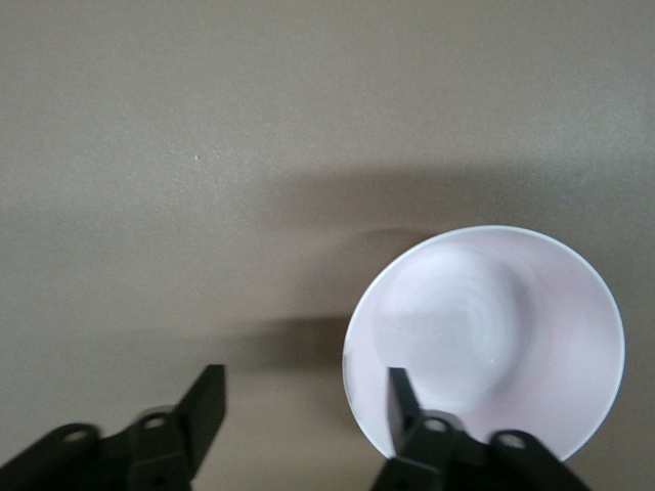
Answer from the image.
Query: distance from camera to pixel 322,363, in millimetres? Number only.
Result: 217
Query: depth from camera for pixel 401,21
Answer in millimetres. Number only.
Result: 191
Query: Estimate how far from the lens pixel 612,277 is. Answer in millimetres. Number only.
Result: 208
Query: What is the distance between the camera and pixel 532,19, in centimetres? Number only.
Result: 19.0
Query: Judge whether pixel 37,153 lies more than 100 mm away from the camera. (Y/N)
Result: Y
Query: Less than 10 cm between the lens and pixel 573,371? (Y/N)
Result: N
